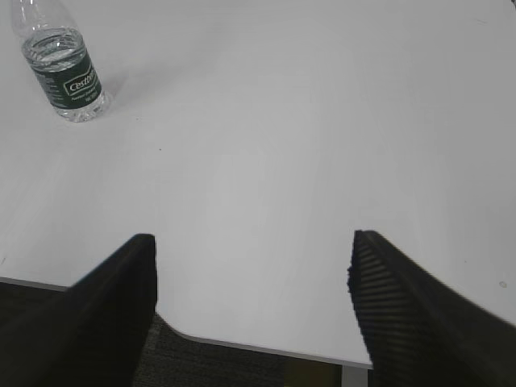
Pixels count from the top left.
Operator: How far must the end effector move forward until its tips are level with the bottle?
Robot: The bottle: 0.314 m.
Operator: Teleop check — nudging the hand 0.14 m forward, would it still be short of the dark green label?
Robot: yep
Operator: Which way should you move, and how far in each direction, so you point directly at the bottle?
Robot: That's 0.192 m to the left and 0.024 m up.
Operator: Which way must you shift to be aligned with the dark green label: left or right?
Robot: Going by the photo, left.
